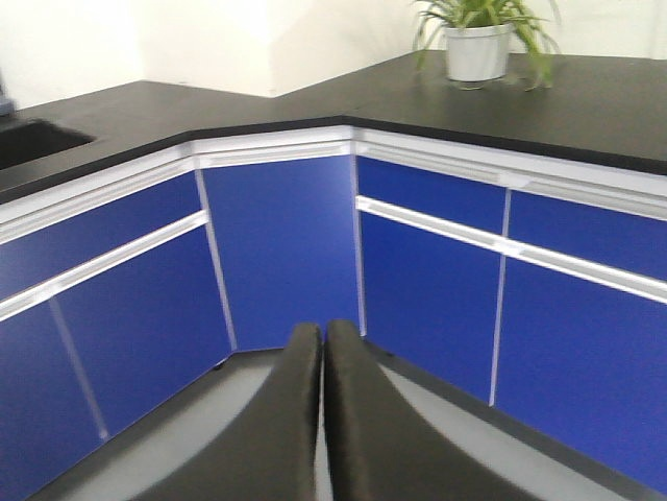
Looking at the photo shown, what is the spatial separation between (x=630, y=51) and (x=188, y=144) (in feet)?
3.887

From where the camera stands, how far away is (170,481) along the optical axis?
0.204 feet

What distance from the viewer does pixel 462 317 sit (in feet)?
3.742

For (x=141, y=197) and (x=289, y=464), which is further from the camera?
(x=141, y=197)

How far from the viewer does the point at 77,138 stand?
1273 millimetres

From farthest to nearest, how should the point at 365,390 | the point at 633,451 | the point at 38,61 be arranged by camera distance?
the point at 38,61 > the point at 633,451 > the point at 365,390

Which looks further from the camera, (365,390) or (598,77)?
(598,77)

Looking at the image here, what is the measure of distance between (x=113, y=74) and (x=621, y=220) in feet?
5.328

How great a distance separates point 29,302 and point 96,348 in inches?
8.05

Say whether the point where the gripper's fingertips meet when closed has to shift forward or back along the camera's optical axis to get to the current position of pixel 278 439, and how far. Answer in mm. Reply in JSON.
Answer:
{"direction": "back", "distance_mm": 48}

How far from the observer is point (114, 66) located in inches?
70.56

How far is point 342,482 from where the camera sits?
0.074m

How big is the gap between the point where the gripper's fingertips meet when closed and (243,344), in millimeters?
1385

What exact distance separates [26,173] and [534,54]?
114.4 cm

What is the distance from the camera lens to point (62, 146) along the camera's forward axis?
52.77 inches

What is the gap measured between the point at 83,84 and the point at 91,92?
3.4 cm

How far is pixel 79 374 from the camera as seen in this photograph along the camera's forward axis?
1188 millimetres

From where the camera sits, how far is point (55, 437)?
1189mm

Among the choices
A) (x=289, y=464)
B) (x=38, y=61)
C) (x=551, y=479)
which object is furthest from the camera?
(x=38, y=61)

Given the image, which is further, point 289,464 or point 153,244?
point 153,244

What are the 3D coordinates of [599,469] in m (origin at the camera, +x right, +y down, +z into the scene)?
(0.629, 0.549, 1.166)

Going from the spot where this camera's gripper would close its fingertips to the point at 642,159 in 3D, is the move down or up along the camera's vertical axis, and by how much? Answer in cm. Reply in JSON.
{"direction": "up", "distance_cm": 13.3}

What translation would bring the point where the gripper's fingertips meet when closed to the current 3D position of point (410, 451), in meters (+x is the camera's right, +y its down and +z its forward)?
(0.012, 0.000, -0.051)

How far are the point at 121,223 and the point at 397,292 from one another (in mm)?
667

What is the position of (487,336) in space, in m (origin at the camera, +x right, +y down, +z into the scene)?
(0.358, 0.238, 1.114)

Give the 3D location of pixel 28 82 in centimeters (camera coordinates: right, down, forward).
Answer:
(-91.5, -44.9, 161.9)

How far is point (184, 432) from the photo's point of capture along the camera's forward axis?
1.313 metres
